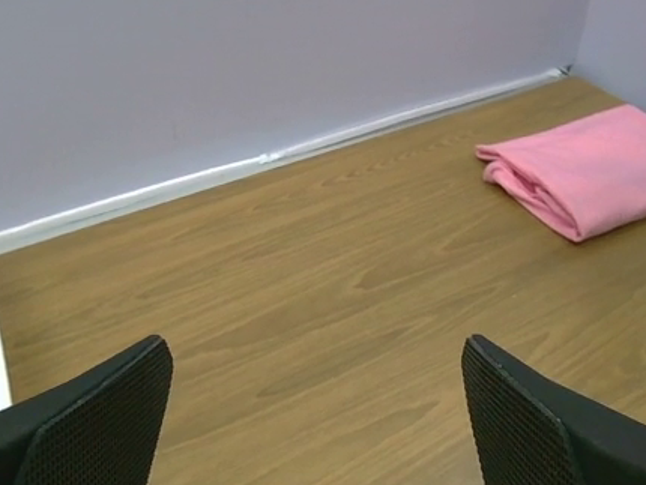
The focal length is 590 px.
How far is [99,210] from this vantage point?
0.70m

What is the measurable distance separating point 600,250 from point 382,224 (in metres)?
0.24

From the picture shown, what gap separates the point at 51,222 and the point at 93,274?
121 mm

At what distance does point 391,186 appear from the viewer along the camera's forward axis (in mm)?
719

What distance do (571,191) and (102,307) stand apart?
1.674 feet

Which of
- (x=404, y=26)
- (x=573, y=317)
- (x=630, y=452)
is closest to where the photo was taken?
(x=630, y=452)

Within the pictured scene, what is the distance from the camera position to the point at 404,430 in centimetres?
46.5

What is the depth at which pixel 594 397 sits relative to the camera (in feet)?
1.59

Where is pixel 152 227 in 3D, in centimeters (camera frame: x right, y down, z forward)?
(-19.1, -1.6, 66.7)

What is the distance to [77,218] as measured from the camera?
694 millimetres

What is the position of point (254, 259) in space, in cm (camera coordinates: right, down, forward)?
(-7.2, 1.8, 62.5)

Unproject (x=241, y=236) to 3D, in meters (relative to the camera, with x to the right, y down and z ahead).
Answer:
(-0.090, -0.006, 0.653)

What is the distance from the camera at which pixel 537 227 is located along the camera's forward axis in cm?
65.6

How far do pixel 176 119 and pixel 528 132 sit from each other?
18.37 inches

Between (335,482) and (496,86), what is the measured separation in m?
0.69

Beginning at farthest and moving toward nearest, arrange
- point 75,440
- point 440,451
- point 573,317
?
point 573,317
point 440,451
point 75,440

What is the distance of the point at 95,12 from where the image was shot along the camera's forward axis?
0.59 metres

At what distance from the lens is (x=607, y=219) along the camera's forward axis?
63.1cm

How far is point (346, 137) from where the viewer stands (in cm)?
81.3

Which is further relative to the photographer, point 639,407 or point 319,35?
point 319,35

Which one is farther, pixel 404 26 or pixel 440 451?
pixel 404 26

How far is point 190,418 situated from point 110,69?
378 millimetres

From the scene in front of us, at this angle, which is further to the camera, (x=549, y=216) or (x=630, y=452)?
(x=549, y=216)
